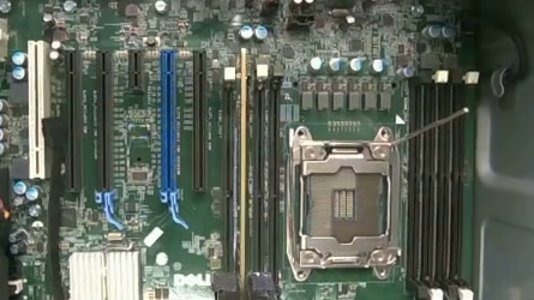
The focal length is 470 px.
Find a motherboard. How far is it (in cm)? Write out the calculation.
Position in the image: (179, 71)
Endpoints: (8, 169), (471, 147)
Size in the image = sqrt((471 - 8)^2 + (169 - 147)^2) = 464 px
Actual size: about 30.9 cm
Distance from the camera = focal length * actual size / size in the image = 470 * 30.9 / 464 = 31.3 cm
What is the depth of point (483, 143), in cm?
31.9
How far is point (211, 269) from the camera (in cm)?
31.5
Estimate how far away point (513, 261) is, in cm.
28.7
